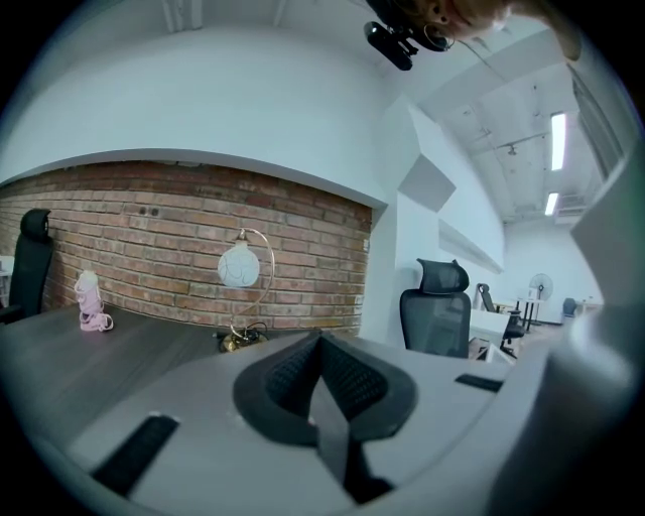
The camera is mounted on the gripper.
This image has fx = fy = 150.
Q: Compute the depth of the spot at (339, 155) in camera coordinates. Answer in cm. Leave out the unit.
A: 61.5
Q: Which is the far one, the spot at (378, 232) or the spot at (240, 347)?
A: spot at (378, 232)
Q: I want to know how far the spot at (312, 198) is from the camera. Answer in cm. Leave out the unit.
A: 71.1
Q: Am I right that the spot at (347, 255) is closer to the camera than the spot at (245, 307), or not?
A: No.
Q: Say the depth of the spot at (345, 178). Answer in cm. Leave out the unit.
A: 62.3
